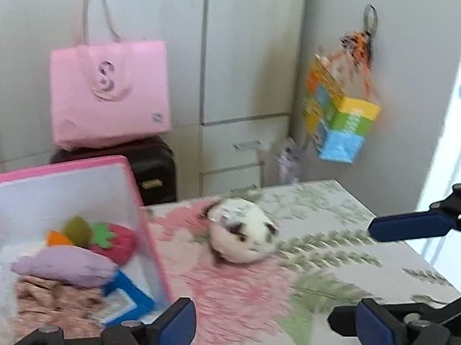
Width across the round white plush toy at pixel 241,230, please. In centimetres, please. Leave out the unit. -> 7.9
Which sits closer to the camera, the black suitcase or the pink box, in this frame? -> pink box
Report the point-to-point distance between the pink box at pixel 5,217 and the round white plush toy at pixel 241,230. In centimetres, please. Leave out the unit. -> 30.2
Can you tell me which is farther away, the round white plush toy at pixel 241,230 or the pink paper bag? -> pink paper bag
